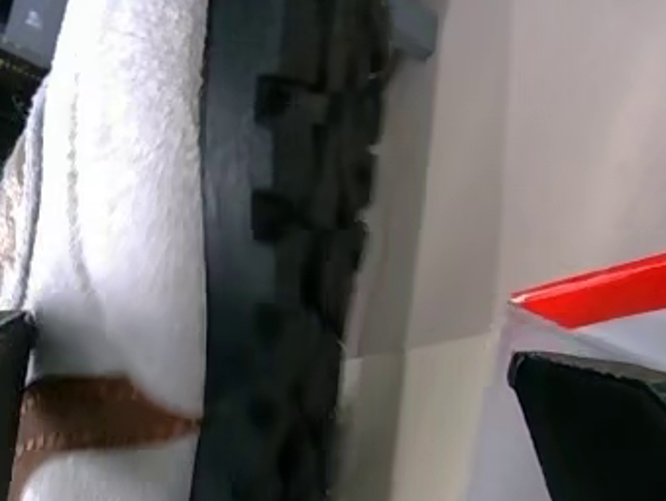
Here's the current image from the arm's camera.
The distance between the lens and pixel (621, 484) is 8.3 centimeters.
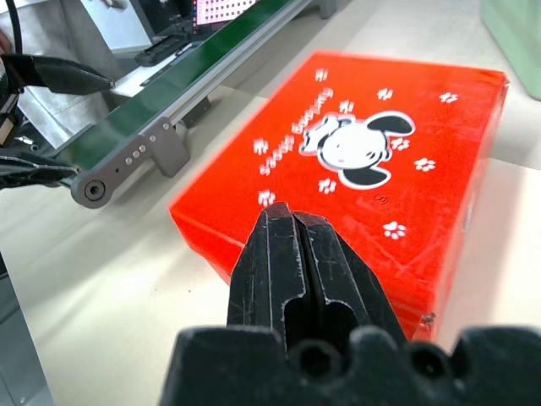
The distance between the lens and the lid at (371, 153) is 18.0 centimeters.
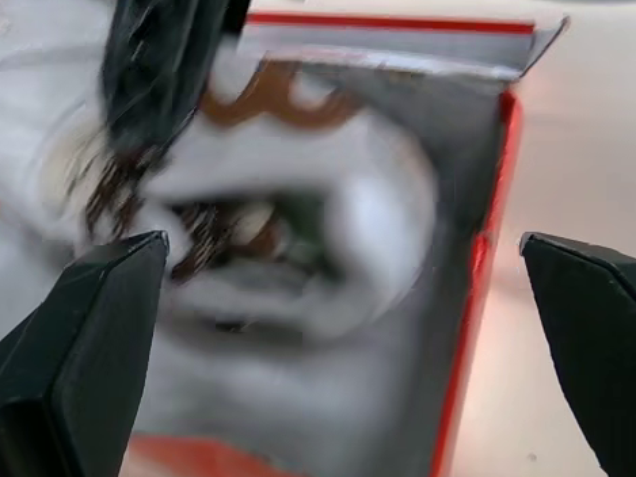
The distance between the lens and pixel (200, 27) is 13.6 centimeters.
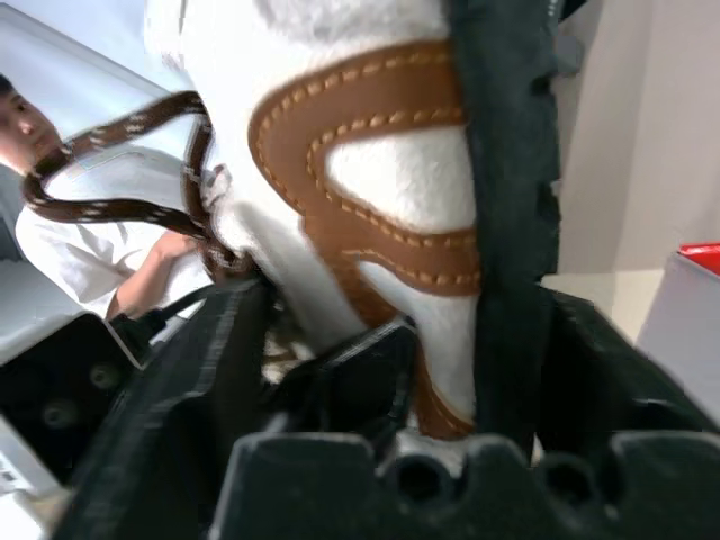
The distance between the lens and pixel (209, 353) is 6.6 centimeters.
